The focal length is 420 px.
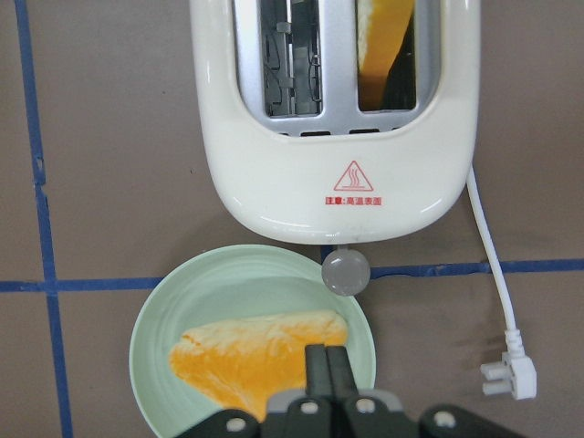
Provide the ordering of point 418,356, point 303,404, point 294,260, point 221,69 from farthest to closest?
point 418,356 → point 294,260 → point 221,69 → point 303,404

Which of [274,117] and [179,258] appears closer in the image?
[274,117]

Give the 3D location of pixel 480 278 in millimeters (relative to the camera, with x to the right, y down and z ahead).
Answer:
(153, 52, 353)

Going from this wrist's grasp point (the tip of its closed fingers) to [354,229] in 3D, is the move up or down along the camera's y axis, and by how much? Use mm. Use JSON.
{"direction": "up", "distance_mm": 54}

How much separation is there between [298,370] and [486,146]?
233 millimetres

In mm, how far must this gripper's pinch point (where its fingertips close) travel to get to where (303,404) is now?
48

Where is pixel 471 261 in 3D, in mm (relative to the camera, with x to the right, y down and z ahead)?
(145, 38, 352)

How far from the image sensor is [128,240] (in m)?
0.358

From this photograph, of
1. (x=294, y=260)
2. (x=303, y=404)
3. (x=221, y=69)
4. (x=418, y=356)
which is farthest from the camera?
(x=418, y=356)

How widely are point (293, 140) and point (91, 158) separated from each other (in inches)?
9.28

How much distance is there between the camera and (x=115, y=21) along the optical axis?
34.1 centimetres

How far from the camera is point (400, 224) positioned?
19.4cm

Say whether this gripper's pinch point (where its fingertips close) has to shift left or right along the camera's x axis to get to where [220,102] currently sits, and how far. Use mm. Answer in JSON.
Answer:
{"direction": "left", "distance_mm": 45}

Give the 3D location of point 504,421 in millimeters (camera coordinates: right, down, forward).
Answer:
(180, 178, 365)

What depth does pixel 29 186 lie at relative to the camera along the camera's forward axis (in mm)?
356

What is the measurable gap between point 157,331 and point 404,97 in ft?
0.899

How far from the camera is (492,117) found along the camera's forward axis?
340 millimetres

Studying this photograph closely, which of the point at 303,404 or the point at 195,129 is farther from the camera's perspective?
the point at 195,129

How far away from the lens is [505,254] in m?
0.350

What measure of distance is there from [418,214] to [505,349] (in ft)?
0.772

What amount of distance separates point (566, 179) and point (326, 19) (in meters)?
0.264

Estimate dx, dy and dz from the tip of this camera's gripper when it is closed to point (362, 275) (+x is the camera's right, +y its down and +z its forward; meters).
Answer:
(0.022, -0.030, 0.052)

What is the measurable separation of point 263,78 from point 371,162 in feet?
0.205

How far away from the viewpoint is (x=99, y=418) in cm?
37.5

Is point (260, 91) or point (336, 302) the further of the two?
point (336, 302)

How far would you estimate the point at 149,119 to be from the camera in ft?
1.142

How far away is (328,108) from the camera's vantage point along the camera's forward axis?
19.2 cm
